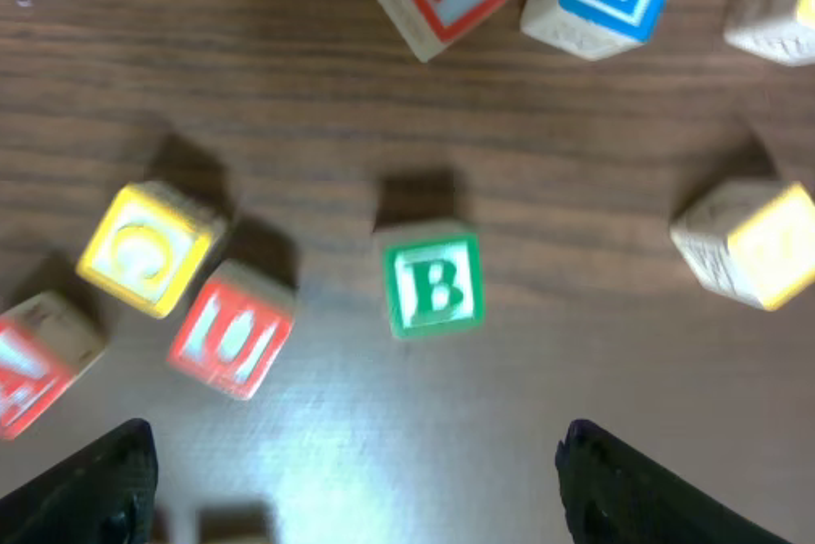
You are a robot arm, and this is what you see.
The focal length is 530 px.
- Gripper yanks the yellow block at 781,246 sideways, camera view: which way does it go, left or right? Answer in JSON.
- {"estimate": "left"}
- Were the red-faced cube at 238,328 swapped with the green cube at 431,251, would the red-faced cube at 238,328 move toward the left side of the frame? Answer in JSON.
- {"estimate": "no"}
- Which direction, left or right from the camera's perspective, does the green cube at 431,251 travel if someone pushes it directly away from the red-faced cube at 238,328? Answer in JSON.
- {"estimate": "right"}
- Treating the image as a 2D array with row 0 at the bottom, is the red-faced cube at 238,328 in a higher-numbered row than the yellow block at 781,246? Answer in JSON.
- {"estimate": "no"}
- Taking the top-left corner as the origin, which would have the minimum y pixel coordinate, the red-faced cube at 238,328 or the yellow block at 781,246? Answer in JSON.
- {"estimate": "the yellow block"}
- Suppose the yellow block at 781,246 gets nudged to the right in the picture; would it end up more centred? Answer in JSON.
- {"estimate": "no"}
